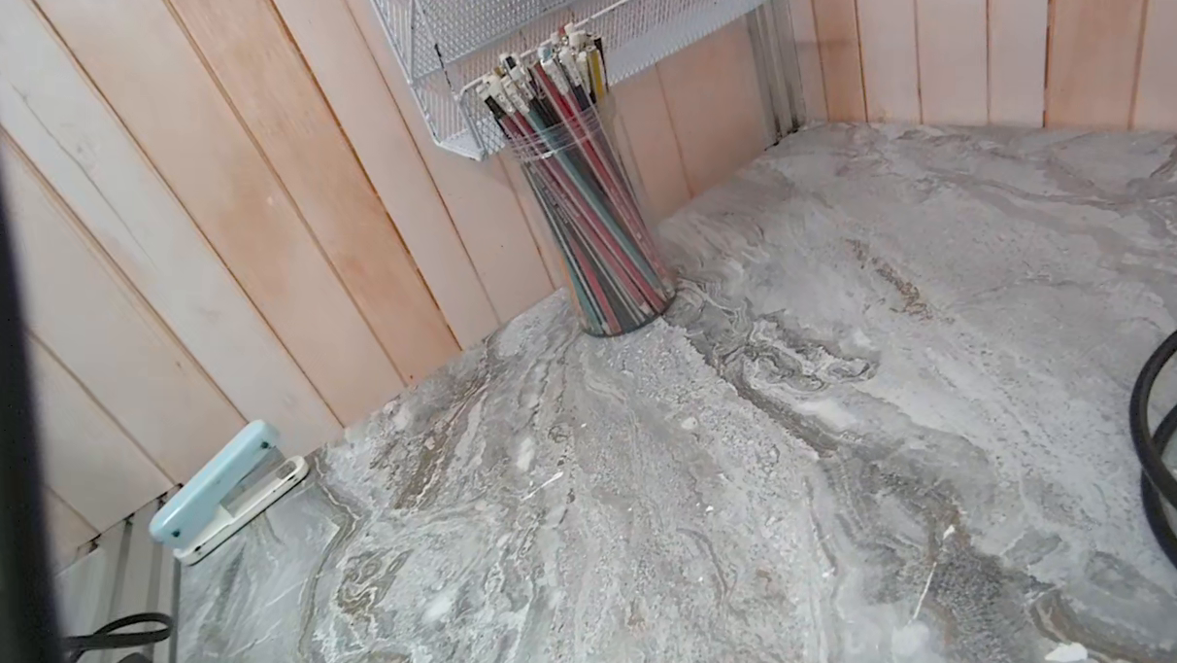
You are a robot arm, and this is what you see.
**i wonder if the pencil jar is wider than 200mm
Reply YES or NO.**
NO

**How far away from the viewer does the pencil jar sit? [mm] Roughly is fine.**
445mm

